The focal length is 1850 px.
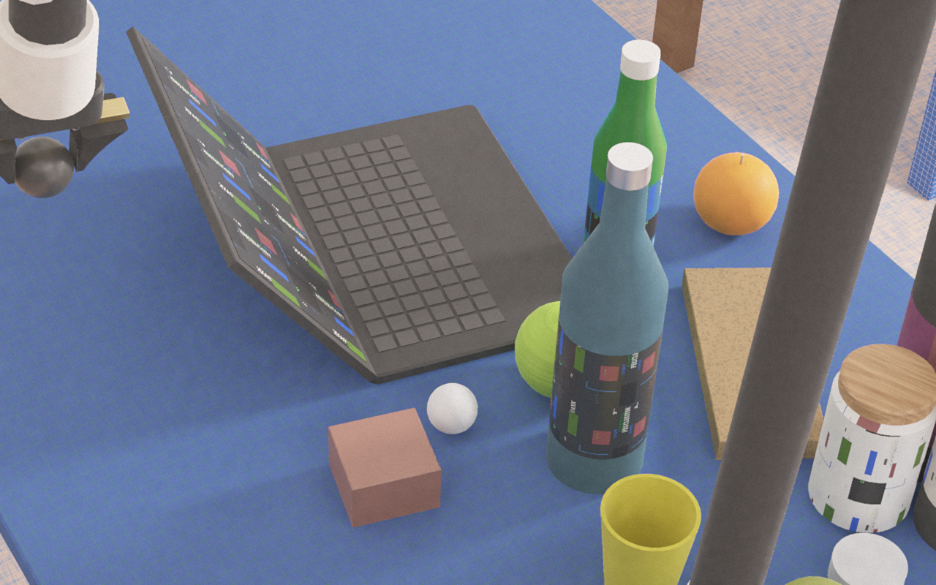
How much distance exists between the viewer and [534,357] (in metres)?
1.449

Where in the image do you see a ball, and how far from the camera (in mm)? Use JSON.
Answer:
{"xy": [452, 408], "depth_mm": 1432}

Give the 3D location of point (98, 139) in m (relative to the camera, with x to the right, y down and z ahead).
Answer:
(-0.234, -0.097, 1.170)

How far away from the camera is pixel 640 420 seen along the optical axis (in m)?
1.379

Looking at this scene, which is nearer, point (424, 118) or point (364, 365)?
point (364, 365)

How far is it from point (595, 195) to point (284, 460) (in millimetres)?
339

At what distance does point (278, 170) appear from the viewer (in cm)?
167.1

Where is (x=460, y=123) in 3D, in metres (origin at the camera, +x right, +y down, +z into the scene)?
(-0.007, -0.158, 1.731)

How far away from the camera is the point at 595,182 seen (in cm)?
152.3

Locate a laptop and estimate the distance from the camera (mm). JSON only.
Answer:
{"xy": [371, 228], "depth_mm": 1616}

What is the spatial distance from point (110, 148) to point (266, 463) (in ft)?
1.373

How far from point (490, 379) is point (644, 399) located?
0.589 ft

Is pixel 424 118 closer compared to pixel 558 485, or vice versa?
pixel 558 485

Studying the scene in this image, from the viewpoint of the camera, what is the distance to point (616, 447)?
1384mm

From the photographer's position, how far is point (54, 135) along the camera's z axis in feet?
5.630

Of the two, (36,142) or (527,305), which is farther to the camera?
(527,305)

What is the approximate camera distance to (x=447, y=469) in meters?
1.432

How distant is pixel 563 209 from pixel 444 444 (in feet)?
1.002

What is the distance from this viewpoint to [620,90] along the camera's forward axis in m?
1.468
